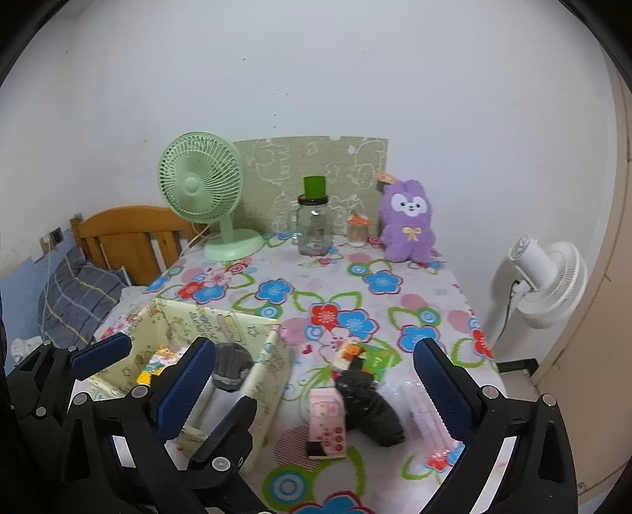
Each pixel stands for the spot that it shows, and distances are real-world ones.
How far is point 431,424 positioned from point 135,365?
0.38m

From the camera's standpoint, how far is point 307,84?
50.2 centimetres

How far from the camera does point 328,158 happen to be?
60.7cm

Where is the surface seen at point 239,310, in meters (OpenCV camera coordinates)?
(-0.134, 0.072, 0.425)

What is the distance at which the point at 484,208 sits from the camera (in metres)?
0.59

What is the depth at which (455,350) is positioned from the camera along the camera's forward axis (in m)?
0.32

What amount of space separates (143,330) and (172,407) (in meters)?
0.27

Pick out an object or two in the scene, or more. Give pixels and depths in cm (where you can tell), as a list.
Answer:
- cream fabric storage box (268, 356): 22.6 cm
- pink printed packet (328, 427): 23.2 cm
- clear pink-striped pouch (430, 427)

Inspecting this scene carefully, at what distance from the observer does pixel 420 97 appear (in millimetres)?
473

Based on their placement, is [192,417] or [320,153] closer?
[192,417]

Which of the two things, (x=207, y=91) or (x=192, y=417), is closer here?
(x=192, y=417)

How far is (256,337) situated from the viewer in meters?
0.27

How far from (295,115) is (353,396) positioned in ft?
2.11

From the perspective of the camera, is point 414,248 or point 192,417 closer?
point 192,417

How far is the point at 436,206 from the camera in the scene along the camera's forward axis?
620mm

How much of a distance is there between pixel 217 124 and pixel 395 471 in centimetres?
84.7

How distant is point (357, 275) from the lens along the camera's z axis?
20.32 inches

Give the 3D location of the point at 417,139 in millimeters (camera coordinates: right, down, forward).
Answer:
(276, -349, 536)
